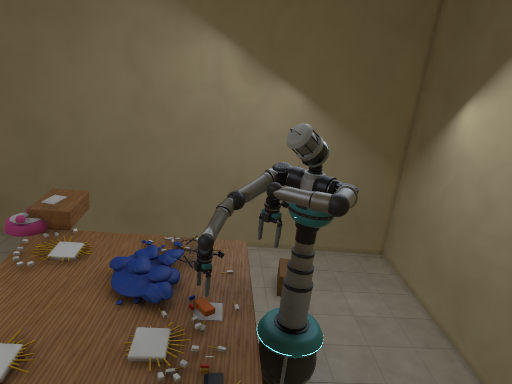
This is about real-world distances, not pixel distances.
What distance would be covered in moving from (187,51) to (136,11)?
476 mm

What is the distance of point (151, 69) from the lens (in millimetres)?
3224

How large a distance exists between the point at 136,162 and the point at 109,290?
6.306 ft

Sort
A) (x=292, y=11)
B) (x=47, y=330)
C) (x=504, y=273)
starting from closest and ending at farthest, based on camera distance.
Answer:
(x=47, y=330) < (x=504, y=273) < (x=292, y=11)

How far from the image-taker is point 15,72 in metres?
3.156

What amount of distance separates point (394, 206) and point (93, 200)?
2.797 meters

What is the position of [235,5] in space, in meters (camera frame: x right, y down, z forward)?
(-0.161, -1.466, 3.111)

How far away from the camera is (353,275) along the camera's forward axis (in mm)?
3519

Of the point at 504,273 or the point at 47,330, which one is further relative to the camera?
the point at 504,273

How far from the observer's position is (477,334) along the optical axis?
250.9 centimetres

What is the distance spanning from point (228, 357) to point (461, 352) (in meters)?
1.977

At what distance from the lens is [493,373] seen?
2347 millimetres

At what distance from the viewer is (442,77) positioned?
10.279 feet

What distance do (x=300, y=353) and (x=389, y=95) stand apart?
7.806 feet

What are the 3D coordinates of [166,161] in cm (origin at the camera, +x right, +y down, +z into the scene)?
(-78.9, -26.9, 348.9)

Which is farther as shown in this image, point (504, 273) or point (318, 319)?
point (318, 319)

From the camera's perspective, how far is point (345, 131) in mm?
3518

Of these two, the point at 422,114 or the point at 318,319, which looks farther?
the point at 422,114

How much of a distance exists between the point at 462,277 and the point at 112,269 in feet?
7.396

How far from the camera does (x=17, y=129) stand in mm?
3304

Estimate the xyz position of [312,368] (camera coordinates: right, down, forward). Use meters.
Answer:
(0.305, 0.951, 2.134)

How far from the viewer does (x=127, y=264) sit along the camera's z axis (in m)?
1.805

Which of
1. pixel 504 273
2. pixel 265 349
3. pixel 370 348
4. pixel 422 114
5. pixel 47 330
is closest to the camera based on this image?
pixel 47 330
